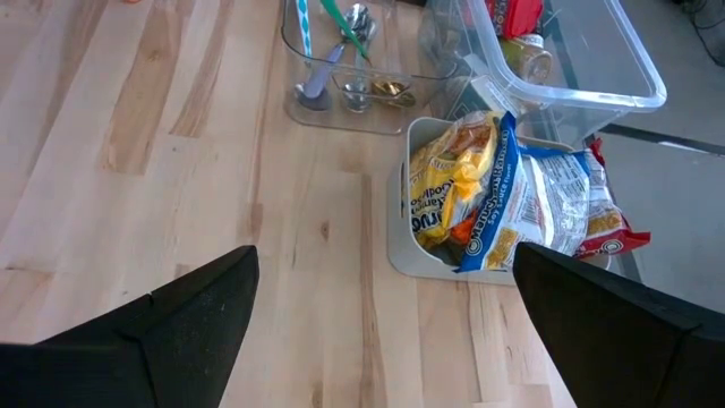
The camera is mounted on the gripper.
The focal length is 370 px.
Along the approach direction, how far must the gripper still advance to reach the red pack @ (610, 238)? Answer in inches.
7 in.
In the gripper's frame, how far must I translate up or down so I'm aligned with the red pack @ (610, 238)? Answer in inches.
Down by 3 in.
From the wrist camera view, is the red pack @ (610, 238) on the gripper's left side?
Nope.
